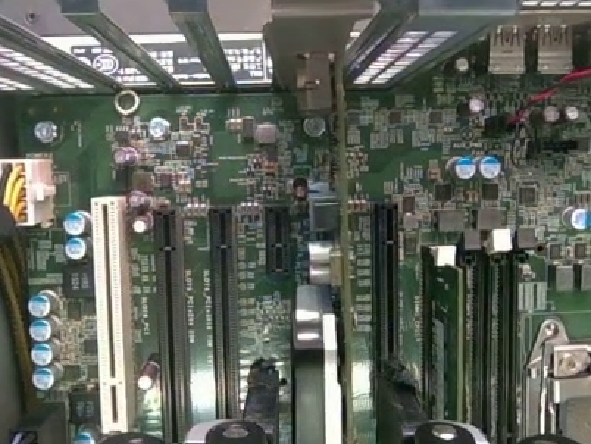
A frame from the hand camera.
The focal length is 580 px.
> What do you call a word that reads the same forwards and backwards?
A palindrome.
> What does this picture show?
It shows the inside of a computer case, with a green circuit board, expansion slots and a card plugged into one of them.
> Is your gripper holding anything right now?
No, I can't see anything held between the dark fingers at the bottom edge.
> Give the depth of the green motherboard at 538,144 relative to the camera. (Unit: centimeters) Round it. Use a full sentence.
The estimated depth of the green motherboard at 538,144 from the camera is 22cm.
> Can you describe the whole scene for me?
I'm looking into an open computer case with a green circuit board covered in small components. There is a white slot on the left, several black slots, an upright card near the middle and memory slots on the right. Metal slot brackets run along the top, and parts of my gripper show at the bottom.
